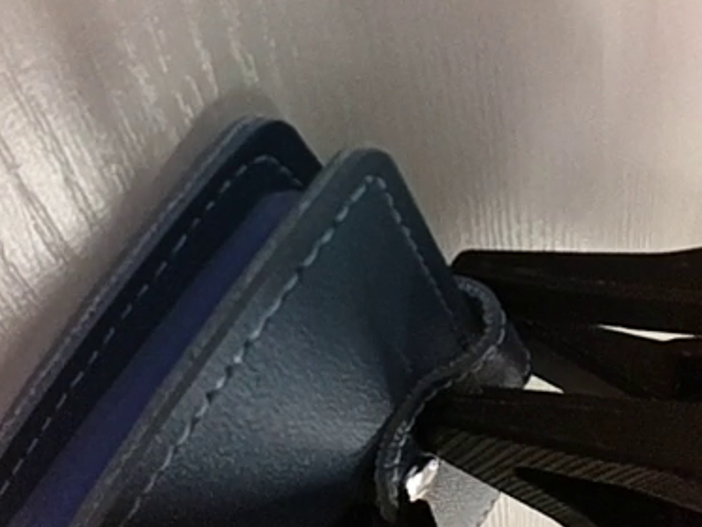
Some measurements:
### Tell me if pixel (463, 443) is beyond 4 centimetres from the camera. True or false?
true

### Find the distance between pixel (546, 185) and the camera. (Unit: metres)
0.135 metres

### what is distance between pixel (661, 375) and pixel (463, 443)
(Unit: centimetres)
6.0 centimetres

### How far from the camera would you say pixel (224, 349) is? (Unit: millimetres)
62 millimetres

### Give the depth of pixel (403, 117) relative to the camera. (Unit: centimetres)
9.1 centimetres

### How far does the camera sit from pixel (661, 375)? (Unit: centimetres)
12.4 centimetres

